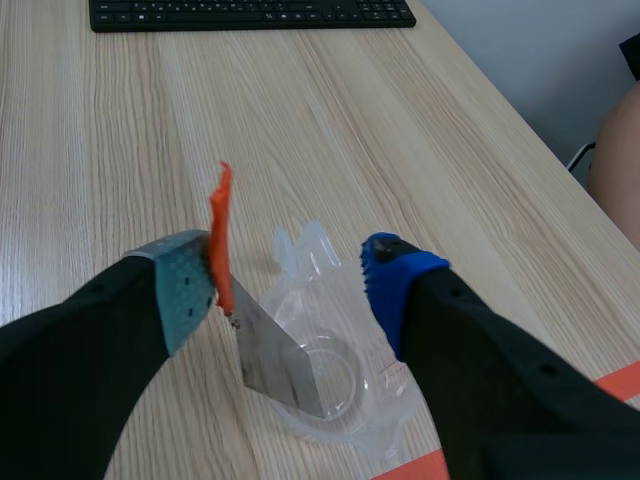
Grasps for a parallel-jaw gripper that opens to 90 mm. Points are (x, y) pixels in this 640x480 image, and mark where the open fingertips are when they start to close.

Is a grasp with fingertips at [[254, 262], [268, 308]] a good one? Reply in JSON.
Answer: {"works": false, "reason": "misses"}

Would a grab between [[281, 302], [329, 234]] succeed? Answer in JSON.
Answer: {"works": true}

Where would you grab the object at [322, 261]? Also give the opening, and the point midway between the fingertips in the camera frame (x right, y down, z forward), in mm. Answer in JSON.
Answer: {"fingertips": [[271, 261], [342, 276]], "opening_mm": 54, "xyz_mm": [-14, 23, 292]}

